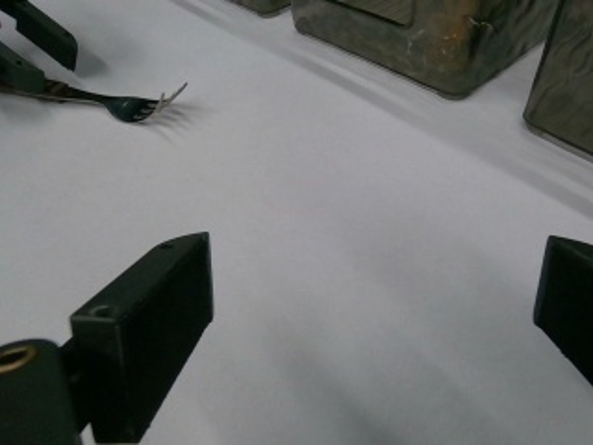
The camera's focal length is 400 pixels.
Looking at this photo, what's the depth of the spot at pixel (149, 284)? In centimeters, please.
Estimated at 7.3cm.
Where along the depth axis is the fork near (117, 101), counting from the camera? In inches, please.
Looks like 10.3in.
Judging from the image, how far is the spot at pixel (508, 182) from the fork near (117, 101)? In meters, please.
Roughly 0.231m in a straight line.
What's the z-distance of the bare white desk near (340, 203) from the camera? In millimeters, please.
Roughly 181mm.
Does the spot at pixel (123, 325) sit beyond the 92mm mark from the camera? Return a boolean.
False
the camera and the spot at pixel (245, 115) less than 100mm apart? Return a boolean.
False
